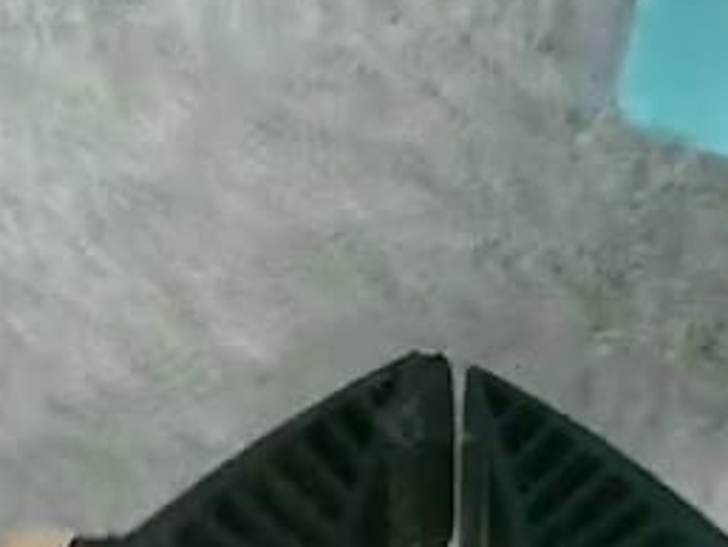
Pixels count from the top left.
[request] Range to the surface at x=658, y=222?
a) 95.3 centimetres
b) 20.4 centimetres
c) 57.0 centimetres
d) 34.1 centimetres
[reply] b) 20.4 centimetres
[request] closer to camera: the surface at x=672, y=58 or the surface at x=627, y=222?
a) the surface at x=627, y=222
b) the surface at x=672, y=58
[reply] b) the surface at x=672, y=58
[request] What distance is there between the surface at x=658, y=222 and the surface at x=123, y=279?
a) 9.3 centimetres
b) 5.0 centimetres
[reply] a) 9.3 centimetres
